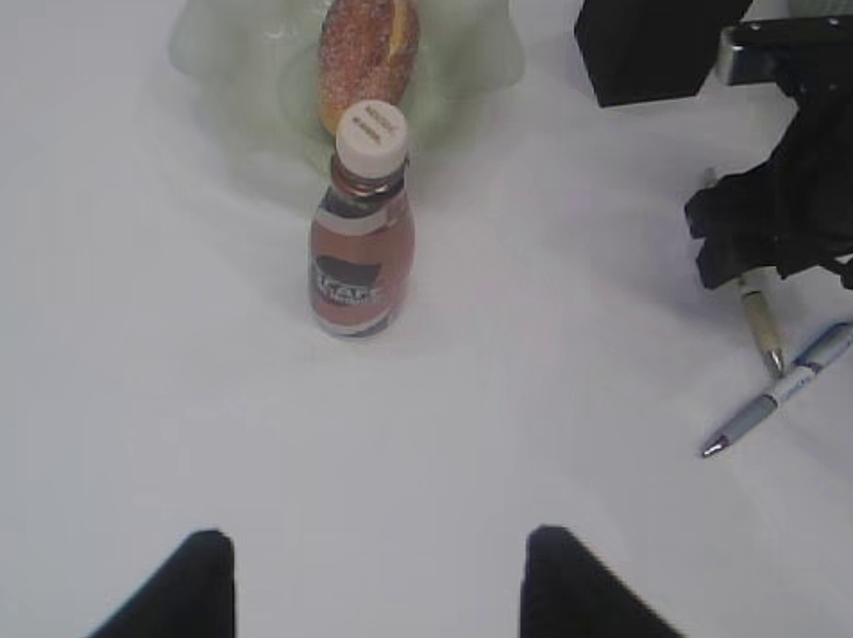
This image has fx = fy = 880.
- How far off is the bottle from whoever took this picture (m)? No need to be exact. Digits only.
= 0.43
